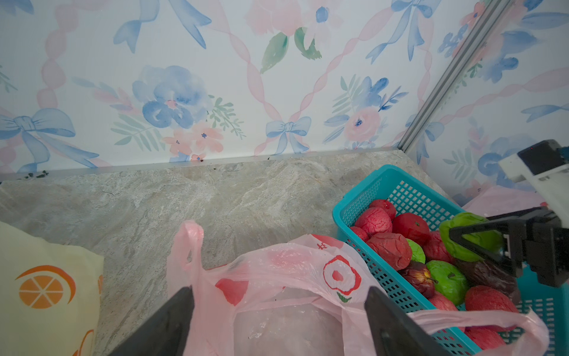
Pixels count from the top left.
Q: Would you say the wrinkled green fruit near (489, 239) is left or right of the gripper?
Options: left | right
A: right
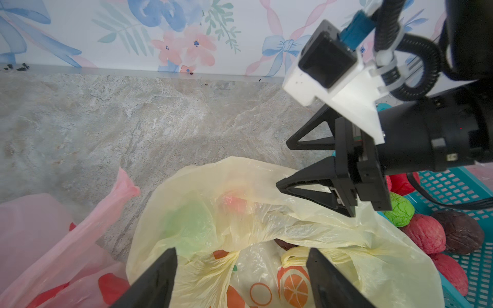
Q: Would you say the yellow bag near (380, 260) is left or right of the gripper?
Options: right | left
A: right
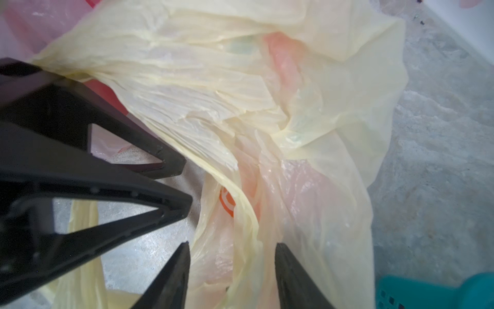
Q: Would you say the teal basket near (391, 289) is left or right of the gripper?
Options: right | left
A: right
